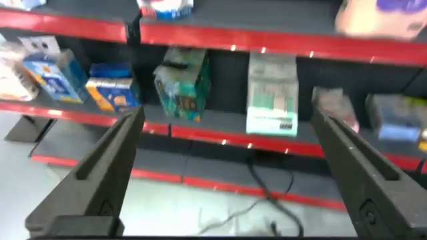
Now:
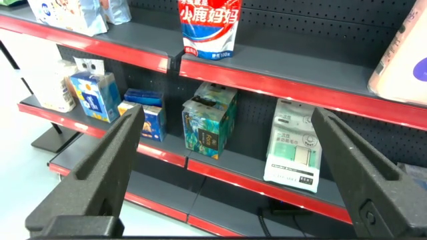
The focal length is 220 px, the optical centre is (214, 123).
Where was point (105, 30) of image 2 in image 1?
[43, 1]
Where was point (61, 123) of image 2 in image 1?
[32, 113]
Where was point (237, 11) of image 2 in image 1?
out of view
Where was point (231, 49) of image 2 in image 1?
[191, 3]
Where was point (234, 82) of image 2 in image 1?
[202, 42]
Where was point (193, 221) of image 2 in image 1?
[188, 182]
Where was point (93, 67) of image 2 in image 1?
[45, 46]
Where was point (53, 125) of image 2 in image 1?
[23, 116]
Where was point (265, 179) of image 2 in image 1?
[248, 132]
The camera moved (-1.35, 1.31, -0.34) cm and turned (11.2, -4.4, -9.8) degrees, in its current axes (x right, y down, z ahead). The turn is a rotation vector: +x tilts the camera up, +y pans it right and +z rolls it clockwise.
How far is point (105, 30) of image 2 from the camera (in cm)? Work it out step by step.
In image 1: (43, 1)
Lens distortion: small
With the camera's turn undone = (43, 1) rotated by (-11.2, 4.4, 9.8) degrees = (98, 35)
Parallax in x = 98 - 105 = -7 px, too small to triangulate
Depth by eye: about 60.1 cm
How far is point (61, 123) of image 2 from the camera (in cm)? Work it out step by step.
In image 1: (32, 113)
Lens distortion: small
With the camera's turn undone = (32, 113) rotated by (-11.2, 4.4, 9.8) degrees = (60, 128)
Parallax in y = 128 - 123 = 5 px, too small to triangulate
Depth by eye: about 90.7 cm
